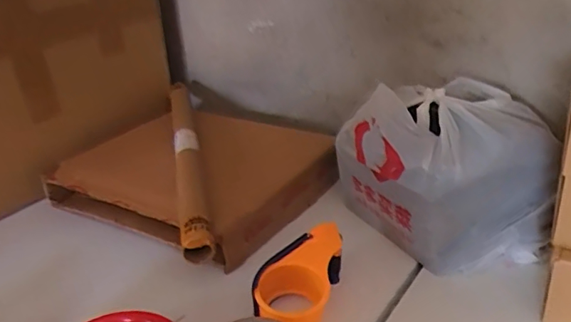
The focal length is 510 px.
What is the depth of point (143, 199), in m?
0.778
